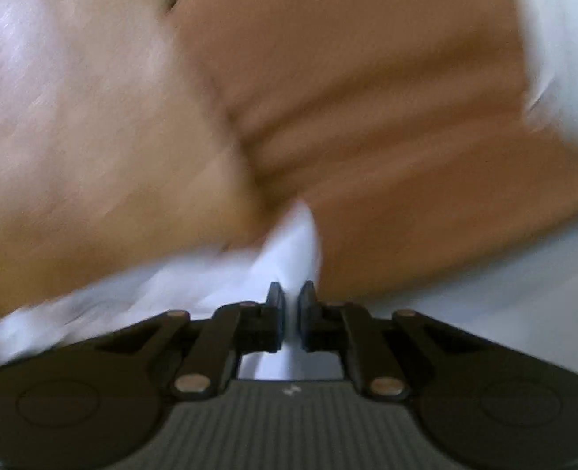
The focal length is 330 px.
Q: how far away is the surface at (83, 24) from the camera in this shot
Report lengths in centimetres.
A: Around 14.5 centimetres
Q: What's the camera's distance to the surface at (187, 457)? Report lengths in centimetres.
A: Around 4.0 centimetres
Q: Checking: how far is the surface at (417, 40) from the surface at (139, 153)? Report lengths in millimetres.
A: Around 188 millimetres
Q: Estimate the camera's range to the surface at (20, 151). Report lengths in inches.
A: Around 6.8 inches
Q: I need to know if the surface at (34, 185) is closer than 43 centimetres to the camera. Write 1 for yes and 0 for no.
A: 1
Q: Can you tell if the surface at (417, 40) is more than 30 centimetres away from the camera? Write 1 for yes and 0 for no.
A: 0
